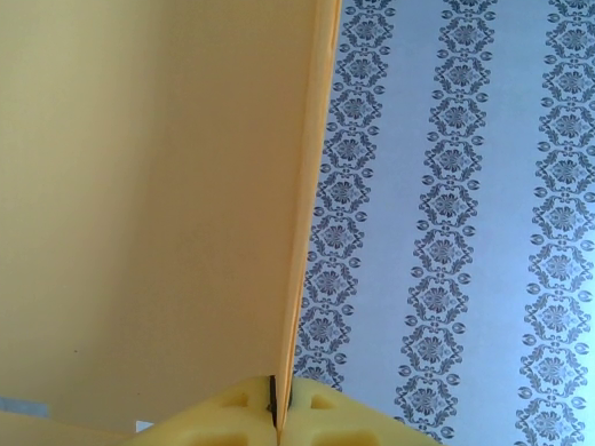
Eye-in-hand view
Prompt: How far away does the spot at [348, 122] sit from the point where this was shot? A rough figure will do.
Response: 0.61 m

Prompt: How far would I have to move to get from the spot at [380, 183] to the spot at [348, 122] in a straight line? A rough figure will do.
Response: 0.10 m

Prompt: What's the camera depth reading for the spot at [380, 183]? A rough figure will do.
Response: 0.59 m

